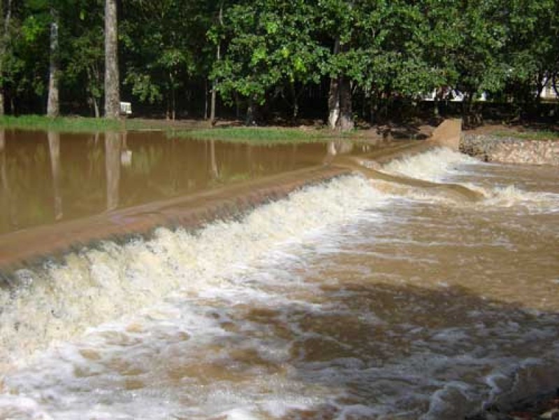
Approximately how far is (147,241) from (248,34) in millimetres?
16584

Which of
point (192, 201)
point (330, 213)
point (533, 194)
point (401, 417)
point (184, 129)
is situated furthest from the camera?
point (184, 129)

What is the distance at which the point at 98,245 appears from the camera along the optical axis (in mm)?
5605

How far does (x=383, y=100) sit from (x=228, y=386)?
25639 mm

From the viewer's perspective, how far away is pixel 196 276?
21.1 feet

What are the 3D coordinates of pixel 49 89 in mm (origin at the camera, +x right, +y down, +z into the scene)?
(-8584, -4494, 24672)

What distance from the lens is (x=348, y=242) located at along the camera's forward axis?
8180 mm

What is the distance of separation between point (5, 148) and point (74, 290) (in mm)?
10164

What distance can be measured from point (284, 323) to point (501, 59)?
20447mm

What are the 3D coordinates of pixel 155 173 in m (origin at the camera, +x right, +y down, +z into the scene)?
(-2.14, -0.62, 11.42)

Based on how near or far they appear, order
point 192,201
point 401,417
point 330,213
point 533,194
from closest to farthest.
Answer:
point 401,417
point 192,201
point 330,213
point 533,194

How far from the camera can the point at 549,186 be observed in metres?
13.7

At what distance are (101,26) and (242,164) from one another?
15859mm

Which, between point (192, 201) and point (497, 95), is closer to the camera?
point (192, 201)

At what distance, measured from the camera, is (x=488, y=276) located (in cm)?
682

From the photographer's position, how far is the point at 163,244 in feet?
20.8

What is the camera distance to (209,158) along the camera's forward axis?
46.6 feet

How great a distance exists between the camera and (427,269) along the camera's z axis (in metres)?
7.05

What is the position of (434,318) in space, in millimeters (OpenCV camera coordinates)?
(1300, 907, 5559)

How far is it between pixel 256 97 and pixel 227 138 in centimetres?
406

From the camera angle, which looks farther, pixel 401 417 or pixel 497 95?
pixel 497 95

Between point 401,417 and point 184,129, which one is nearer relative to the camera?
point 401,417

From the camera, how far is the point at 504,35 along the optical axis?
22109 millimetres
